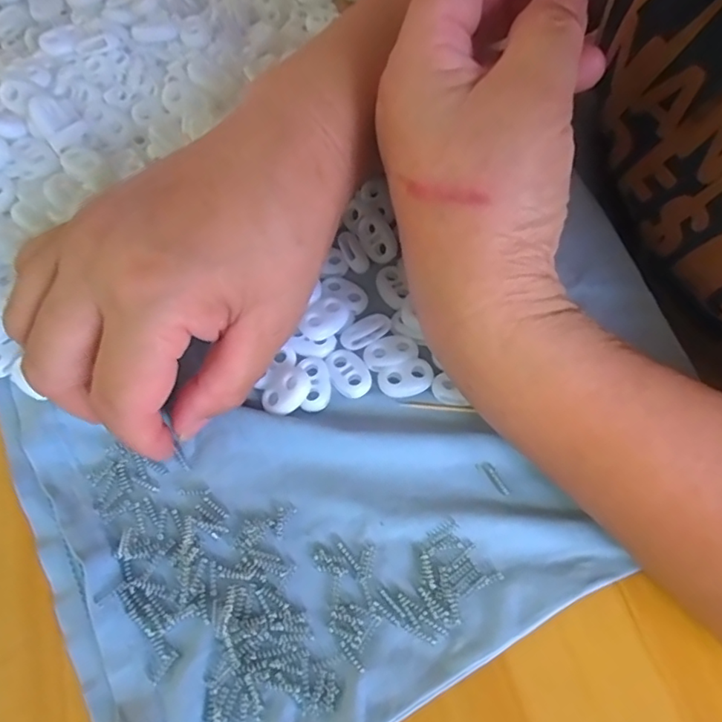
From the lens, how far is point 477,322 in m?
0.159

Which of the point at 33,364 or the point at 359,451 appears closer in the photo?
the point at 33,364

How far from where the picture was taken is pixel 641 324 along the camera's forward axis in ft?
0.796

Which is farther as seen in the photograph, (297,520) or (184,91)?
(184,91)

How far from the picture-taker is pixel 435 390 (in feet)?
0.717

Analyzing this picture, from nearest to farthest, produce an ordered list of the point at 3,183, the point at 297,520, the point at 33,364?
1. the point at 33,364
2. the point at 297,520
3. the point at 3,183

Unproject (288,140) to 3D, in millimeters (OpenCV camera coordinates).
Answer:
(-23, -70, 176)

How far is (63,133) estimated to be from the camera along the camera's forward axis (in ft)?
0.761

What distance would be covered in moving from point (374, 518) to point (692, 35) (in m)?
0.220

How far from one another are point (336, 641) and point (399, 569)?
1.26 inches

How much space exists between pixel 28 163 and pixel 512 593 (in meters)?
0.257

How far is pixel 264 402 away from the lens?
21.5 cm

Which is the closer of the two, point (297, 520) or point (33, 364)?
point (33, 364)

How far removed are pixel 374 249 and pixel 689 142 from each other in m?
0.138

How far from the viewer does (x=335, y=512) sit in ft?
0.663

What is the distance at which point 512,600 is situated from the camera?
0.623 feet

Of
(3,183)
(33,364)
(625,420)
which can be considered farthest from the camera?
(3,183)

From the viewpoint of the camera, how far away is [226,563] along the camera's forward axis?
193 mm

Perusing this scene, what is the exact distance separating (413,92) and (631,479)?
12.9cm

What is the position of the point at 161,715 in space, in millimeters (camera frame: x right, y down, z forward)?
(-64, 113, 172)

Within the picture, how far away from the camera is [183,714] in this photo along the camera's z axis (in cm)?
17.1

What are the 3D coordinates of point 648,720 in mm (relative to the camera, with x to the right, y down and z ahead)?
(94, 118, 180)

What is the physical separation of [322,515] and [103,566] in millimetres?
78
